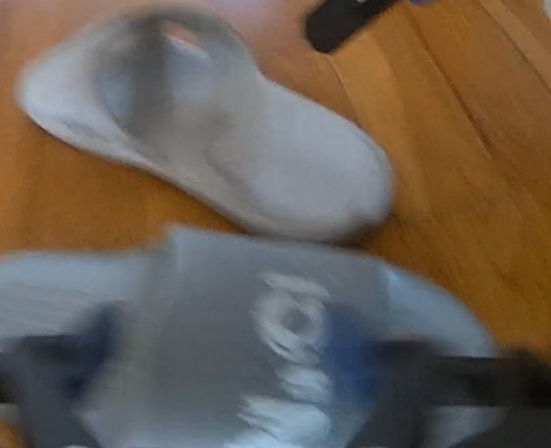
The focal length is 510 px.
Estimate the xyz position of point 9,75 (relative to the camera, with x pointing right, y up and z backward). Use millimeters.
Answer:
(-233, 130, -400)

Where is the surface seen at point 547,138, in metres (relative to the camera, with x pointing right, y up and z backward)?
(0.165, 0.050, -0.279)

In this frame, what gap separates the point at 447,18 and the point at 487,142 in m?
0.124

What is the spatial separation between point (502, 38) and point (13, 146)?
0.370 m

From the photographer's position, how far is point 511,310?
231mm

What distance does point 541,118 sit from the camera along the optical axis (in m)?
0.287

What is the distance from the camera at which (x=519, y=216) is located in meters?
0.257

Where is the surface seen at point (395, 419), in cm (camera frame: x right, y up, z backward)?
(1.9, -3.0, -7.4)

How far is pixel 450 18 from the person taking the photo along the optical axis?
351mm

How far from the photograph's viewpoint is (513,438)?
0.066 metres

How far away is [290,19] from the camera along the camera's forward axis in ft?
1.223

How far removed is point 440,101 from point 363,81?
0.052 meters

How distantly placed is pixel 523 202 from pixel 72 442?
0.850ft

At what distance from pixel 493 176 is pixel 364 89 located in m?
0.100

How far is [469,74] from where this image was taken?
31.5cm

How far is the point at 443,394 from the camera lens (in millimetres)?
82

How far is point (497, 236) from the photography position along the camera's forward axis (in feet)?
0.834
